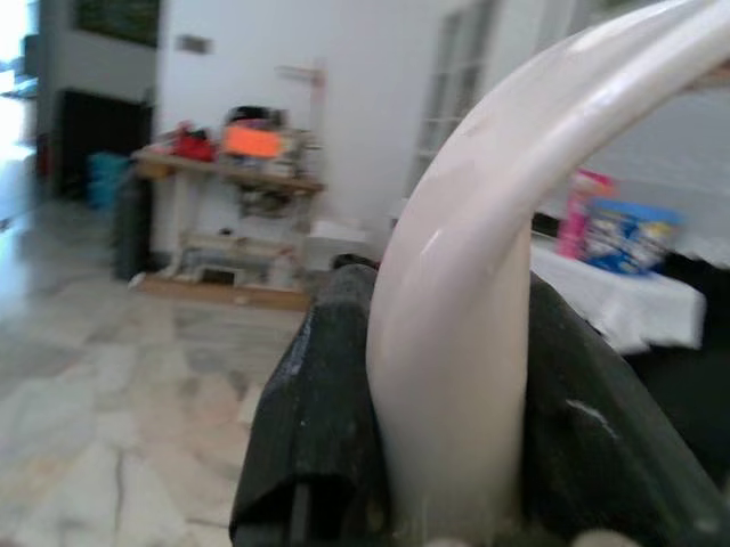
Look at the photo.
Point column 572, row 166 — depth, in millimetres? 77mm
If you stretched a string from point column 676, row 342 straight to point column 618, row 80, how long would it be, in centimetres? 106.8cm
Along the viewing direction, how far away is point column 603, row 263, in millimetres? 1055mm
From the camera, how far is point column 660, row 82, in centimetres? 7.3cm
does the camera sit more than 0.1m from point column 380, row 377 No
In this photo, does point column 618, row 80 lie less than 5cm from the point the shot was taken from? No
